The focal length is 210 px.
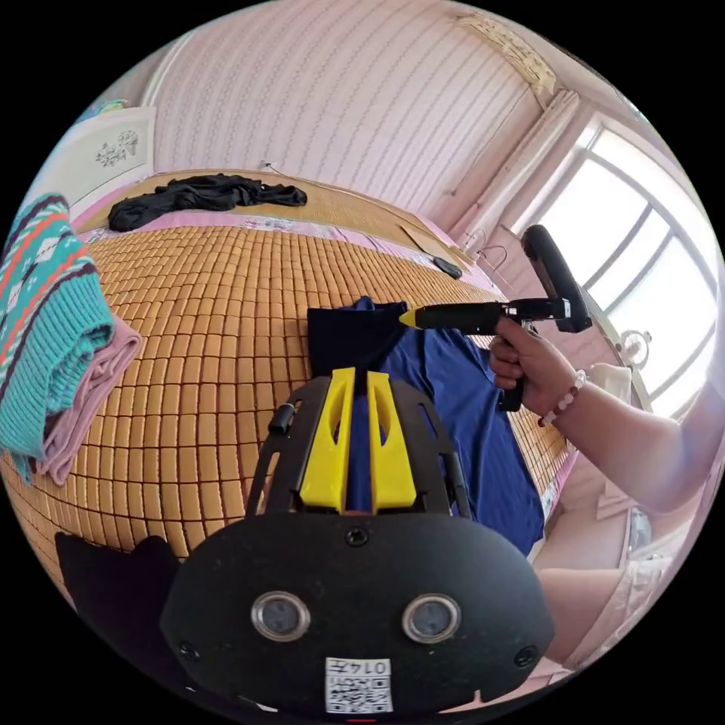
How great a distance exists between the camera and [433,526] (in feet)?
0.16

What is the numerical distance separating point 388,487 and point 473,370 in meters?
0.53

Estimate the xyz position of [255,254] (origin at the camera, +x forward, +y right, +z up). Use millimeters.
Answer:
(452, -277, 294)

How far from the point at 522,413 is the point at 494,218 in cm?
210.4

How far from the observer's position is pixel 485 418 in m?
0.43

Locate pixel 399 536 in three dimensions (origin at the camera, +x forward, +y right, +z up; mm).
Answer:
(46, 9, -44)

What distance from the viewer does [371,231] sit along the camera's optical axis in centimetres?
85.1

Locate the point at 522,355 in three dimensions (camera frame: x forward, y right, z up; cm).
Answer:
(18.6, 16.5, 1.5)

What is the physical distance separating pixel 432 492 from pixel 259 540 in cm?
5.5

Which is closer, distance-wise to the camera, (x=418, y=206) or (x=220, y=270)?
(x=220, y=270)

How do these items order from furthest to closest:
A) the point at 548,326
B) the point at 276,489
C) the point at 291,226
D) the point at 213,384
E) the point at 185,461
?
the point at 548,326 → the point at 291,226 → the point at 213,384 → the point at 185,461 → the point at 276,489

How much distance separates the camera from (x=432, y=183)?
1507 millimetres

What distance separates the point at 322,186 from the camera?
113.2cm

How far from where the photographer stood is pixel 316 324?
0.36 meters

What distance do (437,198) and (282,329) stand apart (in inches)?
89.37

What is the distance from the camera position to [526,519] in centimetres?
32.9

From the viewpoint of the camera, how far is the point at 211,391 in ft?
0.83

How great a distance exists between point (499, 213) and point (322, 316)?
92.91 inches

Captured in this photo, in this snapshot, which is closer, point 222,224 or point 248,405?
point 248,405

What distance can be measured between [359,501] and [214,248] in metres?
0.62

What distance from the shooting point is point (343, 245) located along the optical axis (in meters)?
0.65

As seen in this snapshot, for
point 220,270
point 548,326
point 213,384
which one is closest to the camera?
point 213,384
